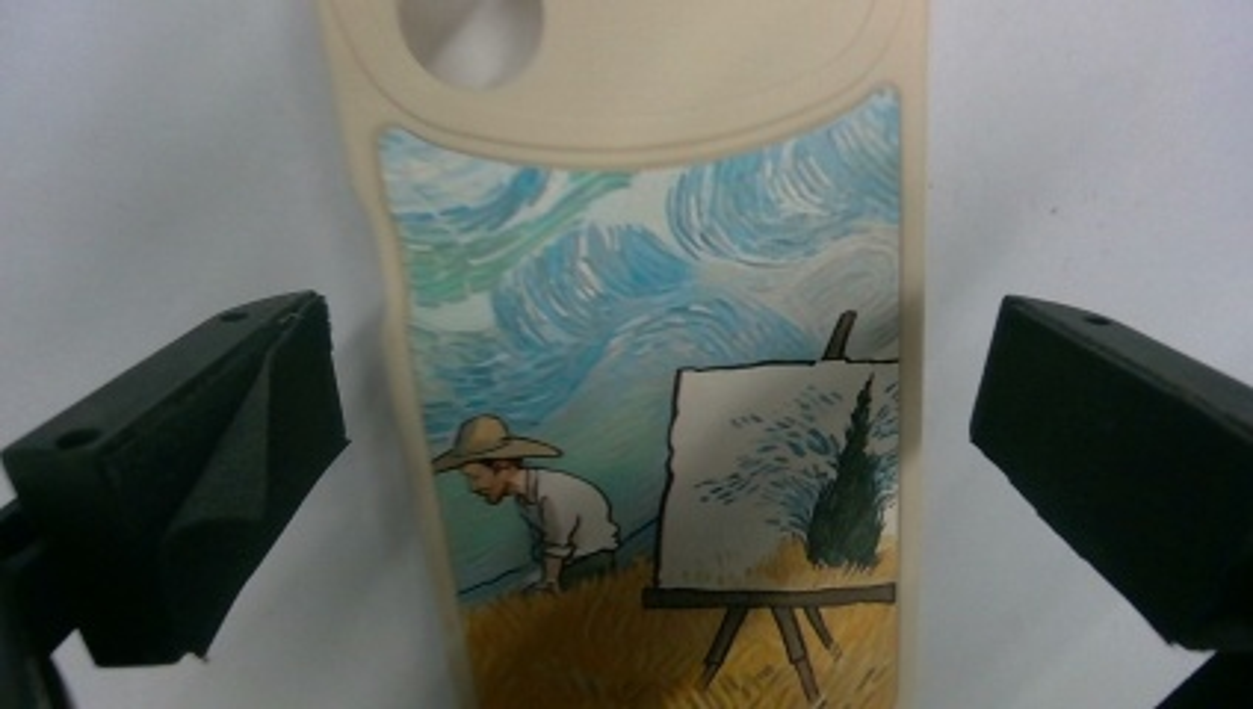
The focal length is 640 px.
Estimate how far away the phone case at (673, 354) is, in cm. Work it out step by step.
Actual size ≈ 8.2 cm
Edge pixels: (391, 354), (920, 354)
Apparent size = 920 - 391 = 529 px
Depth = focal length · actual size / apparent size = 640 · 8.2 / 529 = 9.9 cm
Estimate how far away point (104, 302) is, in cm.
9.8
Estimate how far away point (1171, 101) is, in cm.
10.9
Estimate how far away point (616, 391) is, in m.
0.095
